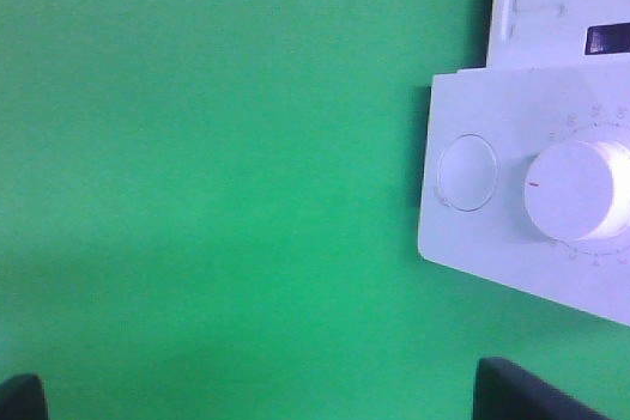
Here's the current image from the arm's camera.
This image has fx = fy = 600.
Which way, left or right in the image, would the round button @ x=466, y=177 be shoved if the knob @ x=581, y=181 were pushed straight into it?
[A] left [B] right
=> A
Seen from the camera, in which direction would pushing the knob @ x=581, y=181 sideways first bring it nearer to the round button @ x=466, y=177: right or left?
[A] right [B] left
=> B
